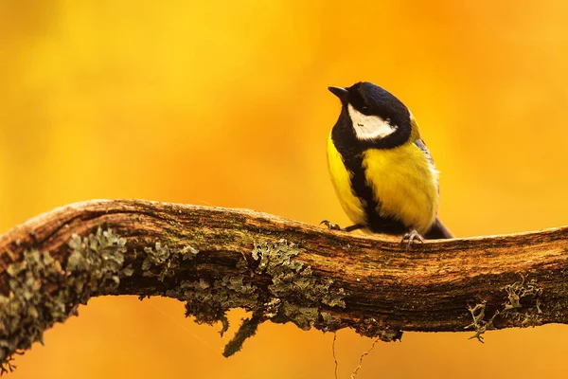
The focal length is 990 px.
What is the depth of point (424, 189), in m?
0.491
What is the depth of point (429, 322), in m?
0.414
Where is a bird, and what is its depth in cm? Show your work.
Pixel: (383, 167)
Edges: (351, 85), (412, 244)
Apparent size = √((412 - 351)² + (244 - 85)²) = 170 px
Physical size ≈ 8.4 cm
Distance from the camera = focal length · physical size / apparent size = 990 · 8.4 / 170 = 48.9 cm
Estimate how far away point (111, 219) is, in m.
0.384
